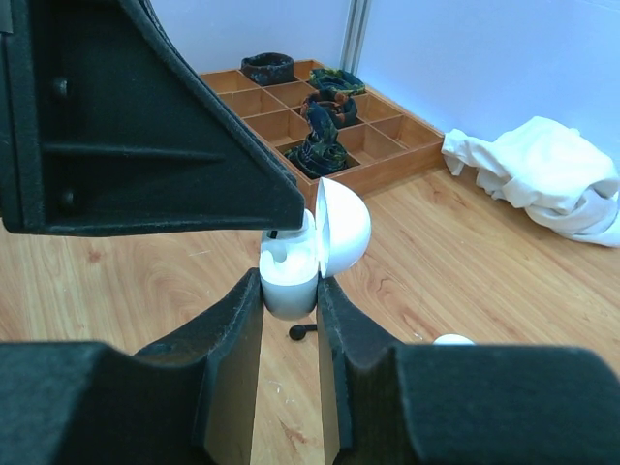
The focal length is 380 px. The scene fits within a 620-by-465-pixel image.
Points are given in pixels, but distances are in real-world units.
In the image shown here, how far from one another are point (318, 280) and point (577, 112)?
0.577 metres

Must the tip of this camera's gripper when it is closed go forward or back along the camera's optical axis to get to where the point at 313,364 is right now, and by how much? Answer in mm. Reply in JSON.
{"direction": "forward", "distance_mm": 175}

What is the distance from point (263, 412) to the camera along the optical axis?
0.290 metres

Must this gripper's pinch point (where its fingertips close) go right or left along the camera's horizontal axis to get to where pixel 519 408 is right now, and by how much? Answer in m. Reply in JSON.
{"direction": "right", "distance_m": 0.024}

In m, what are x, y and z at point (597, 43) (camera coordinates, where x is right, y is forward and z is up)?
(0.375, 0.483, 0.242)

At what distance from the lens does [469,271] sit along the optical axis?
430 millimetres

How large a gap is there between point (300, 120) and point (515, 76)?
345 mm

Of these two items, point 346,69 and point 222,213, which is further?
point 346,69

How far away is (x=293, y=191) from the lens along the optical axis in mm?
133

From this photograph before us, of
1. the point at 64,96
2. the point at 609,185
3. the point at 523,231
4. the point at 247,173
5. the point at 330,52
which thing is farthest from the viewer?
the point at 330,52

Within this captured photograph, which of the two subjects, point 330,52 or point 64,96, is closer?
point 64,96

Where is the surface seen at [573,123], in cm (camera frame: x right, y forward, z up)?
(38.2, 53.3, 15.2)

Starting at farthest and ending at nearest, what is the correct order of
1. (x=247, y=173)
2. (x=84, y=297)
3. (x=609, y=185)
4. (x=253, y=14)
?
(x=253, y=14), (x=609, y=185), (x=84, y=297), (x=247, y=173)

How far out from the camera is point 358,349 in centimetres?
7.5

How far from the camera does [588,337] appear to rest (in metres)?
0.380

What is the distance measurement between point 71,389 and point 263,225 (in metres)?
0.102

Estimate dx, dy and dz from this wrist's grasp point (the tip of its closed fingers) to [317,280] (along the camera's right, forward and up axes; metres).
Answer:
(0.010, -0.021, 0.002)

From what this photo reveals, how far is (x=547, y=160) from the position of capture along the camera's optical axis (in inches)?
17.89

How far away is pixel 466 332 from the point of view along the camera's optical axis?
1.206 feet

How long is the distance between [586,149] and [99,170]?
528mm

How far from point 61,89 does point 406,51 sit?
0.762 meters

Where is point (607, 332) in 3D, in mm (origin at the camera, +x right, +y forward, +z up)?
(313, 388, -107)

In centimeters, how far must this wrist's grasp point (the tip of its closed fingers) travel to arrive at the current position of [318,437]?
19.0

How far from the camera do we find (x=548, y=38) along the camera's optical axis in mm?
527

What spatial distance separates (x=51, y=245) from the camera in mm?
386

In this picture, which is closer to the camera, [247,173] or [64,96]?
[64,96]

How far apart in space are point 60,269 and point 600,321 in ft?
1.833
